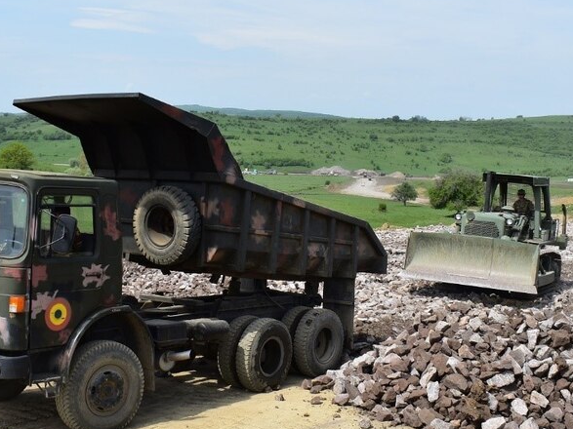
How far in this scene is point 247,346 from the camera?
10.2 metres

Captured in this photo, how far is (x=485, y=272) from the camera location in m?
16.2

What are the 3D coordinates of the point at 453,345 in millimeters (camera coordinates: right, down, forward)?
(2003, 1578, 10302)

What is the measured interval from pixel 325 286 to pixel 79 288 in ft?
15.1

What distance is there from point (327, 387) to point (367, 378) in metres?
0.64

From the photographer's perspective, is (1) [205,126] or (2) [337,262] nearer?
(1) [205,126]

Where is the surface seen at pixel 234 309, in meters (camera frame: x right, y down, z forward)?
(-0.65, 1.19, 10.64)

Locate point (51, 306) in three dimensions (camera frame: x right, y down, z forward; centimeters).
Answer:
(-219, 86, 792)

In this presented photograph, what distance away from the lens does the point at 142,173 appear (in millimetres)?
10077

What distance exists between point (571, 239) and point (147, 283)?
16.0 m

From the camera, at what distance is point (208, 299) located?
1053 centimetres

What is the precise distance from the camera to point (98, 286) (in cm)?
841

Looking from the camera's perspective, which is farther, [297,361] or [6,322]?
[297,361]

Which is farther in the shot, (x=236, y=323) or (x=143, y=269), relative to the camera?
(x=143, y=269)

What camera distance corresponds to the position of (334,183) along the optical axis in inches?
2919

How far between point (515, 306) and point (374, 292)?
2.65 meters

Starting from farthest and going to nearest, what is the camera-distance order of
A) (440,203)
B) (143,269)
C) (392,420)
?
(440,203)
(143,269)
(392,420)

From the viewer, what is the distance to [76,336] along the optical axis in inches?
317

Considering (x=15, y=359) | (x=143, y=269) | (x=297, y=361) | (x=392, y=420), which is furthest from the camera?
(x=143, y=269)

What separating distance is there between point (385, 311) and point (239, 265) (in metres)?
5.74

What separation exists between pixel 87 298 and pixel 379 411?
3.44 meters

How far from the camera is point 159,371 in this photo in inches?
411

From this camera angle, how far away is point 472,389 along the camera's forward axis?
938 centimetres
